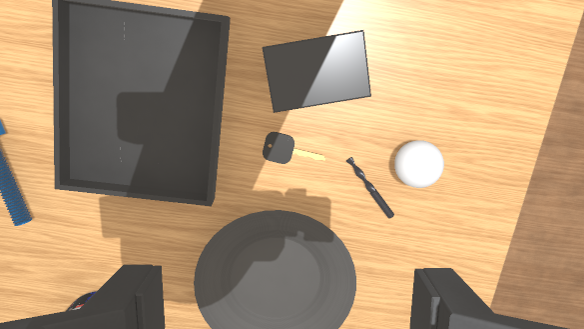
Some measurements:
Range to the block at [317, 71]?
The distance between the lens and the block at [317, 71] is 33.5 centimetres.
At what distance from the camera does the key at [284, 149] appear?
From the viewpoint of this photo, the key at [284, 149] is 40.6 centimetres away.
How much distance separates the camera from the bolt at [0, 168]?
From where the picture was taken, the bolt at [0, 168] is about 38.8 centimetres away.
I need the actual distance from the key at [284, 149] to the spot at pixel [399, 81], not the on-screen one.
The actual distance between the key at [284, 149] and the spot at pixel [399, 81] is close to 12.2 centimetres.
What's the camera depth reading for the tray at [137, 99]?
The camera's distance to the tray at [137, 99] comes out to 39.2 centimetres.
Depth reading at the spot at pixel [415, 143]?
In this image, the depth of the spot at pixel [415, 143] is roughly 38.5 centimetres.
